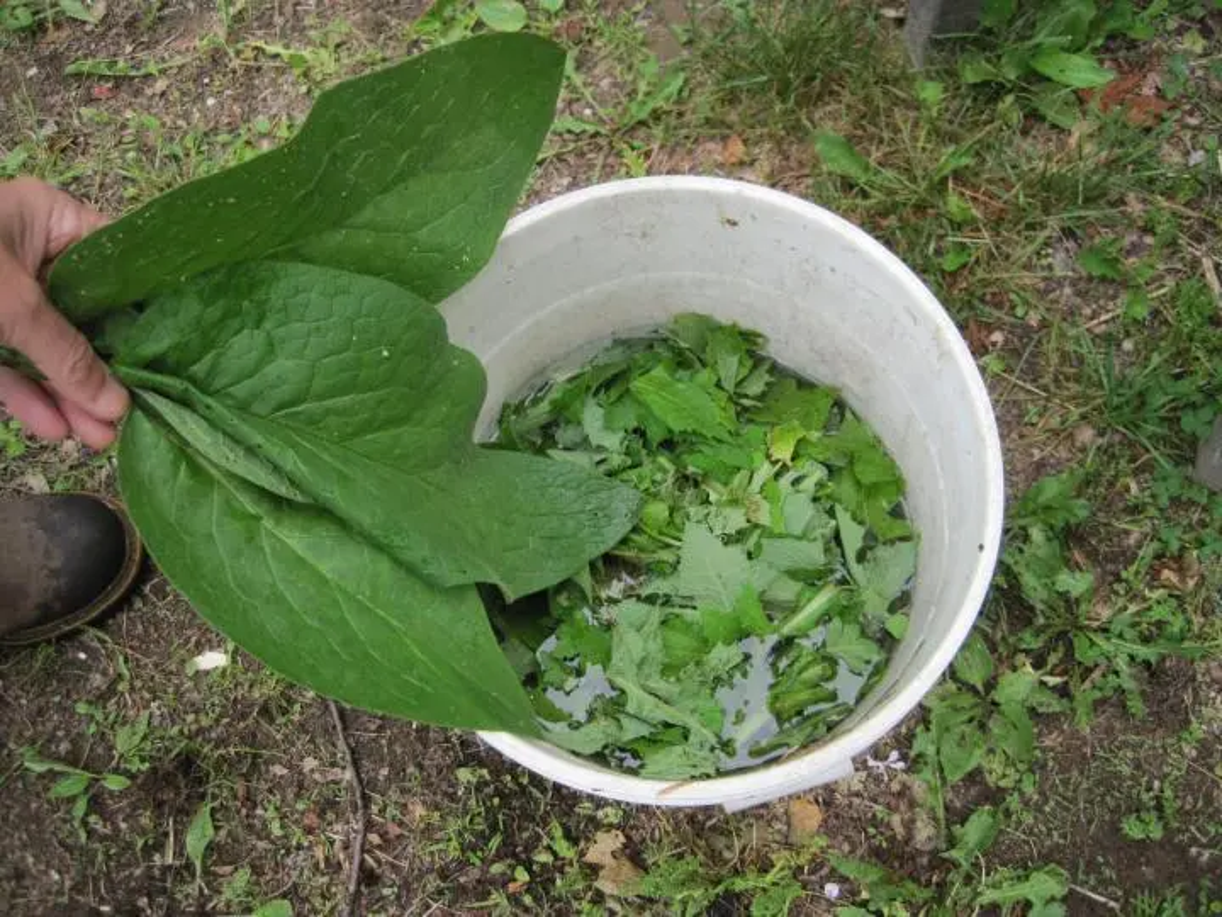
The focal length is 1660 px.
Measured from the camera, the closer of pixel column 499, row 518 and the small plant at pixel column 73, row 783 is pixel column 499, row 518.
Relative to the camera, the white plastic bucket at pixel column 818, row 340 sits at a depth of 868 mm.
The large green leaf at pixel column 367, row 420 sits 726 mm from the camera.
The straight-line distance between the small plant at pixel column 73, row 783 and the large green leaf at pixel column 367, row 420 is 352 mm.
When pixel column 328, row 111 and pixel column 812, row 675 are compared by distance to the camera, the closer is pixel column 328, row 111.
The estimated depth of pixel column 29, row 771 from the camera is 948 mm.
